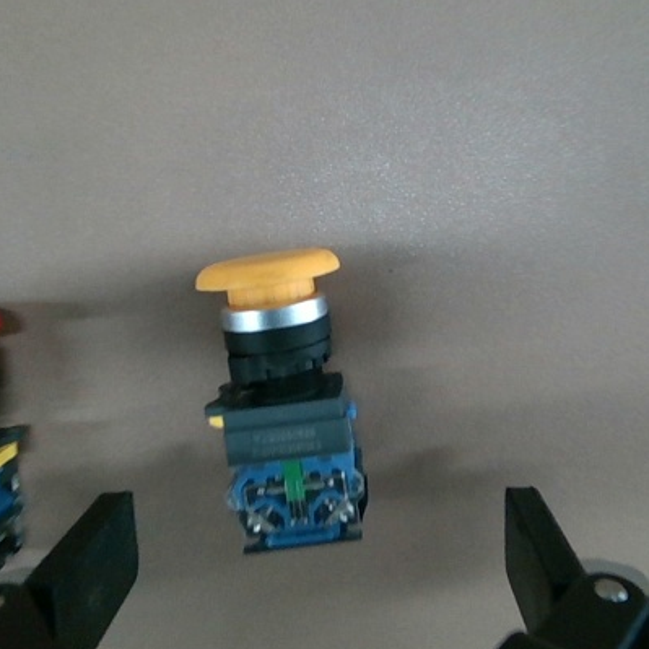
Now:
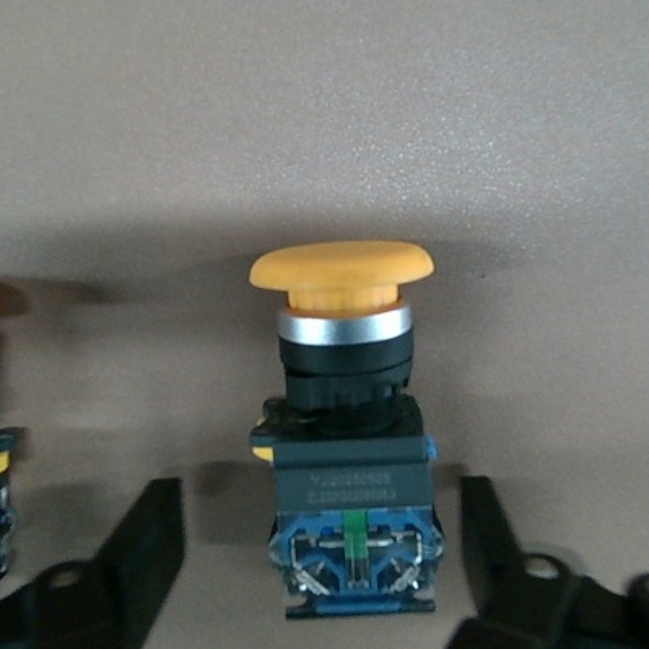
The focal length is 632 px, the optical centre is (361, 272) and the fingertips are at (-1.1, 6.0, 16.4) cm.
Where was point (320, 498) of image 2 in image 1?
[262, 453]
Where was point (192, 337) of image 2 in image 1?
[160, 339]
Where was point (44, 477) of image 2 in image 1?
[47, 464]
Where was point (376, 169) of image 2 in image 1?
[297, 192]
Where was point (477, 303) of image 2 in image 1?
[390, 293]
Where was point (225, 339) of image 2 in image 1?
[185, 338]
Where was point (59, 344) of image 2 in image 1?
[52, 353]
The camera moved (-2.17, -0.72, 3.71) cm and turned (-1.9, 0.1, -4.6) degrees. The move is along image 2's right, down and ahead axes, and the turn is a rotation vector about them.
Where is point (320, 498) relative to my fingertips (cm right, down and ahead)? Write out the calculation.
Same point in image 1: (262, 453)
Lens distortion: small
Without the rotation = (262, 453) rotated by (1.9, -0.1, 4.6) degrees = (248, 422)
Disparity in y = 422 - 498 = -76 px
Pixels from centre = 422 - 272 = 150 px
Depth = (focal length * move down - pixels from centre * move ahead) / disparity = (632 * (-0.72) - 150 * 3.71) / (-76) = (-455.04 - 556.5) / (-76) = -1011.54 / (-76) = 13.3 cm
Right of the camera = (x - centre x) * depth / focal length = (320 - 361) * 13.3 / 632 = -0.9 cm
Down from the camera = (y - centre y) * depth / focal length = (498 - 272) * 13.3 / 632 = 4.8 cm
From the fingertips = (right, down, depth) - fingertips = (-0.9, 4.8, 13.3) - (-1.1, 6.0, 16.4) = (0.2, -1.2, -3.1) cm
Would closing now pinch that exact spot? maybe
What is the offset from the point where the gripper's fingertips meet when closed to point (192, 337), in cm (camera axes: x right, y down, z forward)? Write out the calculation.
Same point in image 1: (160, 339)
Lens distortion: small
Without the rotation = (160, 339) rotated by (1.9, -0.1, 4.6) degrees = (155, 302)
Disparity in x = 155 - 192 = -37 px
Pixels from centre = 155 - 361 = -206 px
Depth = (focal length * move right - pixels from centre * move ahead) / disparity = (632 * (-2.17) - (-206) * 3.71) / (-37) = (-1371.44 - (-764.26)) / (-37) = -607.18 / (-37) = 16.4 cm
Right of the camera = (x - centre x) * depth / focal length = (192 - 361) * 16.4 / 632 = -4.4 cm
Down from the camera = (y - centre y) * depth / focal length = (337 - 272) * 16.4 / 632 = 1.7 cm
From the fingertips = (right, down, depth) - fingertips = (-4.4, 1.7, 16.4) - (-1.1, 6.0, 16.4) = (-3.3, -4.3, 0.0) cm
Would closing now pinch that exact spot? no
